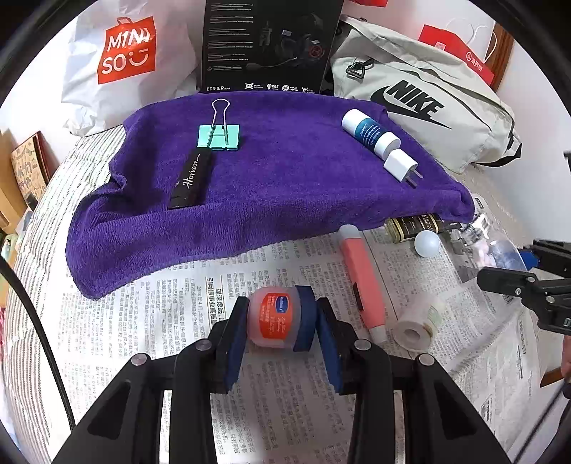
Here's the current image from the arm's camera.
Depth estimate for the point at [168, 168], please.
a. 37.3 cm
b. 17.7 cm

b. 17.7 cm

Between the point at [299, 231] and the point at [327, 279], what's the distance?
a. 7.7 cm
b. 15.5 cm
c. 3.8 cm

c. 3.8 cm

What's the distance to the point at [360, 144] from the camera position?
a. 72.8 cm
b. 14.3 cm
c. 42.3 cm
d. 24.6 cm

d. 24.6 cm

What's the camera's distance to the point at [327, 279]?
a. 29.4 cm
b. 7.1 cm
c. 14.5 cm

c. 14.5 cm

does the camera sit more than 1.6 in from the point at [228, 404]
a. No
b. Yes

b. Yes

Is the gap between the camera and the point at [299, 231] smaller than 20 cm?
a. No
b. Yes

b. Yes

